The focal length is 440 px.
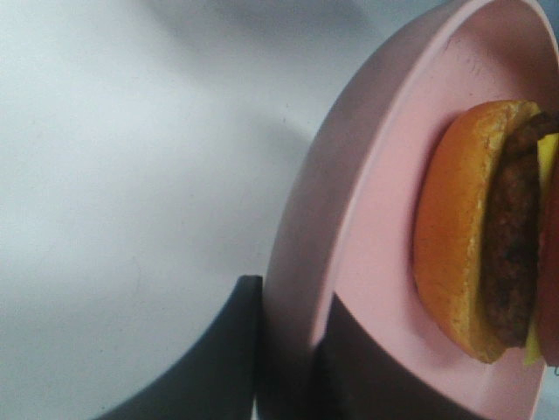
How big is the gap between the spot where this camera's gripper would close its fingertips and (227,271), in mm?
170

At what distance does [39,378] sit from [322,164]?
20.0 centimetres

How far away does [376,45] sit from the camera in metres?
0.356

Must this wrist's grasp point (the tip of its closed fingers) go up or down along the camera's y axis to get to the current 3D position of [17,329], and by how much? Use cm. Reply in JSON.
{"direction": "down", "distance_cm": 3.2}

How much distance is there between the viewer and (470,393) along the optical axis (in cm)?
18.1

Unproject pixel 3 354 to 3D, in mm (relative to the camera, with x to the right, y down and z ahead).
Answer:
(-127, 74, 202)

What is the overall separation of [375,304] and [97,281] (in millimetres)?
150

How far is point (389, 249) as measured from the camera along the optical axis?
150 mm

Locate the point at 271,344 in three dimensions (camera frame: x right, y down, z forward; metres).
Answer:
(-0.002, 0.031, 0.090)

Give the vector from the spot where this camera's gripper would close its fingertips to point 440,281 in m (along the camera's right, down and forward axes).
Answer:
(0.054, -0.002, 0.027)

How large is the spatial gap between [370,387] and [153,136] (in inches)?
7.74

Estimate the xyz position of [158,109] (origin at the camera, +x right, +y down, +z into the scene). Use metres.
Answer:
(-0.065, -0.045, 0.235)

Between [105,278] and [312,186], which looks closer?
[312,186]

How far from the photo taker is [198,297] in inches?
10.73

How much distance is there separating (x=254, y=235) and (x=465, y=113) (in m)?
0.172

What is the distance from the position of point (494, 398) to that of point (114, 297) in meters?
0.188

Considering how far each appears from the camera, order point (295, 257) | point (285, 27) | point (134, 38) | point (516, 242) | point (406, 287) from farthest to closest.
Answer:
point (285, 27), point (134, 38), point (406, 287), point (516, 242), point (295, 257)

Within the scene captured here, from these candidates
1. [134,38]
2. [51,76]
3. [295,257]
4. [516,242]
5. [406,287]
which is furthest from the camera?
[134,38]

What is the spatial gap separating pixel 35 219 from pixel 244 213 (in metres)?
0.123

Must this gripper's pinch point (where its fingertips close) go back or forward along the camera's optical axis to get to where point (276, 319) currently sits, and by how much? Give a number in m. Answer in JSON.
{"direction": "back", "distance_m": 0.031}

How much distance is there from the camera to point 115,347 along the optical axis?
240mm

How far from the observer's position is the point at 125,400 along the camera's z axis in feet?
0.814

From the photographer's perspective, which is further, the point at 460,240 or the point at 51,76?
the point at 51,76

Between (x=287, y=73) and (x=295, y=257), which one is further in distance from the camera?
(x=287, y=73)

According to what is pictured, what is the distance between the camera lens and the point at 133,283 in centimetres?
24.1

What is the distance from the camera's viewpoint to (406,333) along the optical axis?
0.158 metres

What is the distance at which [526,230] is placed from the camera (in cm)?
13.6
